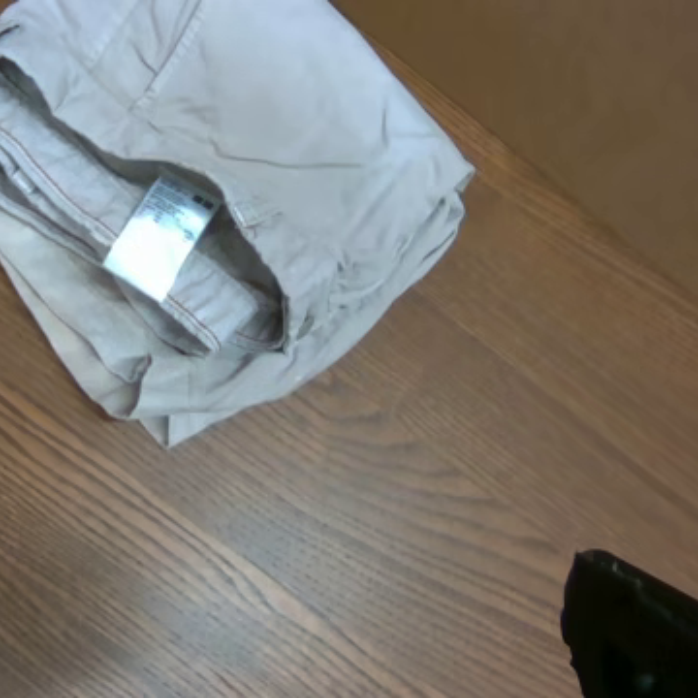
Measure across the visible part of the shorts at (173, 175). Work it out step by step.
True size ≈ 25.6 cm
Opposite edges: (19, 296), (355, 33)
Size in the image = sqrt((355 - 19)^2 + (296 - 33)^2) = 427 px
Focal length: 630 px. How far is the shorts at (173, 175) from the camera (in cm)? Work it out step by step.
Depth = focal length * true size / size in the image = 630 * 25.6 / 427 = 37.8 cm
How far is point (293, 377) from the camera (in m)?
0.362
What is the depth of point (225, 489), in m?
0.357
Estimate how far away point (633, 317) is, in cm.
49.0
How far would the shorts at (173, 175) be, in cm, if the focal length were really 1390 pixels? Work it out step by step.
Depth = focal length * true size / size in the image = 1390 * 25.6 / 427 = 83.3 cm
